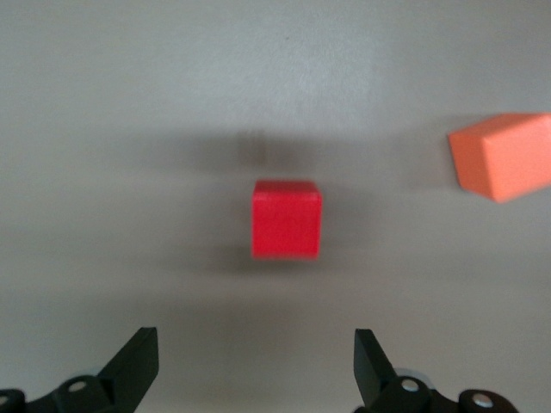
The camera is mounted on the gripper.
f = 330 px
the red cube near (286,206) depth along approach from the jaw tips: 0.08 meters
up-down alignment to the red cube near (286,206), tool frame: up 0.06 meters
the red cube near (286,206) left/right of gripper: right
